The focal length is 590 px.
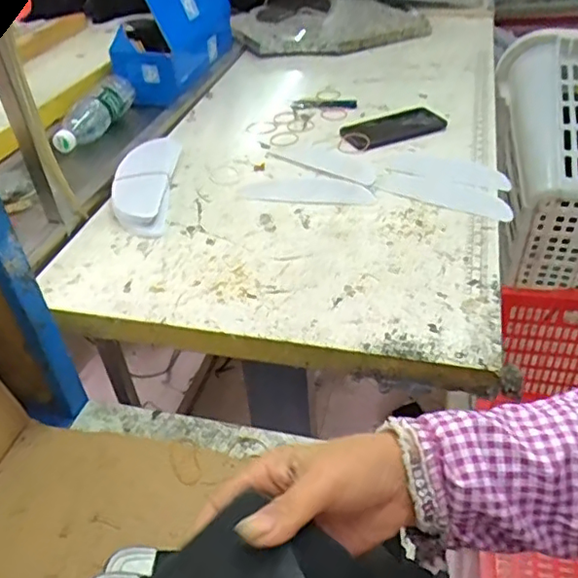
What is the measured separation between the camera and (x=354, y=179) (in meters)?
0.879

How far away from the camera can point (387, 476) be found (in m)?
0.339

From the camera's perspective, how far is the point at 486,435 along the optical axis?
0.356 meters

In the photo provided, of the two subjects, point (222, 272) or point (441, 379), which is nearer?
point (441, 379)

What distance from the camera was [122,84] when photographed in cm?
113.8

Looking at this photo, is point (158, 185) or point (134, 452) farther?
point (158, 185)

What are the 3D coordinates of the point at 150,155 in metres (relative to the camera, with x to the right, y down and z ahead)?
(-0.217, -0.209, 0.927)

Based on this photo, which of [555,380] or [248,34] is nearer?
[555,380]

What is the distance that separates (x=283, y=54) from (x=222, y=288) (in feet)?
2.872

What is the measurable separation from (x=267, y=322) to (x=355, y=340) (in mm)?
98

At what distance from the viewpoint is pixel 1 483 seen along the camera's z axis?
22.59 inches

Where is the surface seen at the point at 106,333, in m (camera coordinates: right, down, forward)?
(-0.210, 0.051, 0.678)

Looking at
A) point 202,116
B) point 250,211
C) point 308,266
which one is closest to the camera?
point 308,266

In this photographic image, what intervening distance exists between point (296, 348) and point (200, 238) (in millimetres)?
240

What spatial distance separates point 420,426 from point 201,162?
68.7 centimetres

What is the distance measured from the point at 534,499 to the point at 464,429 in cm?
6.0

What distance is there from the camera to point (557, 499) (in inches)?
13.80

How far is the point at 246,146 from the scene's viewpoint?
3.249ft

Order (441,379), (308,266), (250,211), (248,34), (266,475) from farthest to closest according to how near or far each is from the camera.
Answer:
(248,34)
(250,211)
(308,266)
(441,379)
(266,475)

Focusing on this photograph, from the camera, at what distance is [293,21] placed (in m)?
1.491

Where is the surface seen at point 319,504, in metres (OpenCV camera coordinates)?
(0.016, 0.114, 0.309)

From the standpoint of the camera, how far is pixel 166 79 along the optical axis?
44.76 inches

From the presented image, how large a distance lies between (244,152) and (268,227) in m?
0.226
